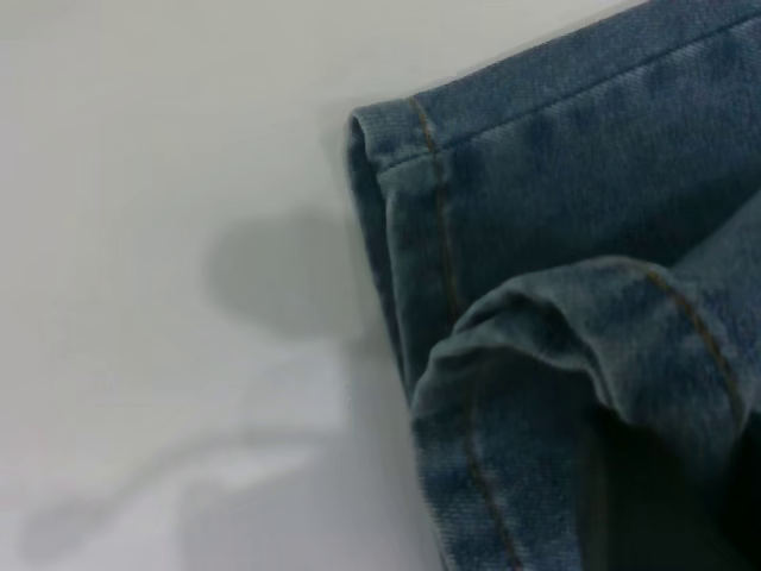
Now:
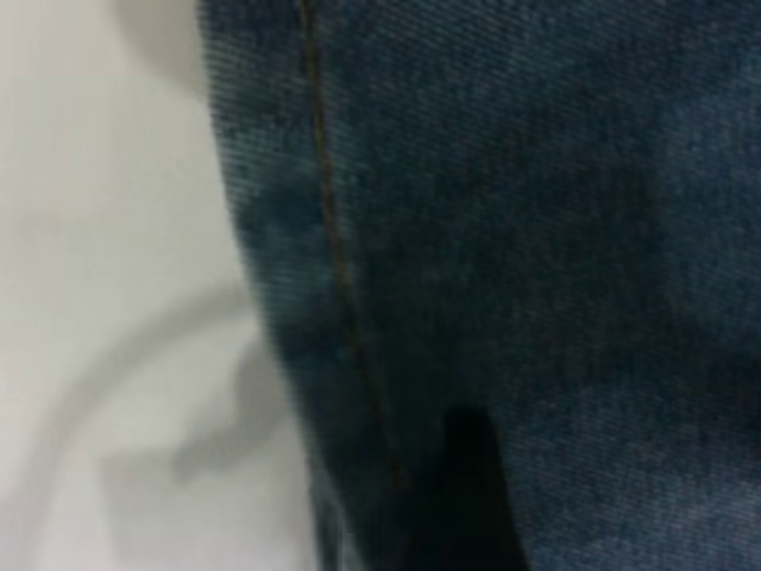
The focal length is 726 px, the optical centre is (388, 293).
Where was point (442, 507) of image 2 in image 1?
on the gripper
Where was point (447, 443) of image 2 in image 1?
on the gripper
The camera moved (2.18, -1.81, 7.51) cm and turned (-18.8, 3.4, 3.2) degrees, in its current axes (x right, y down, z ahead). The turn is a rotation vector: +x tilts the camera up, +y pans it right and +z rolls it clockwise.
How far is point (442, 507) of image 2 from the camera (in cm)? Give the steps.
Same point in image 1: it moves with the camera, so can't triangulate
Estimated depth ≈ 9.4 cm
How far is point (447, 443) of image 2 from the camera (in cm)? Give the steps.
Same point in image 1: it moves with the camera, so can't triangulate
Estimated depth ≈ 11.2 cm
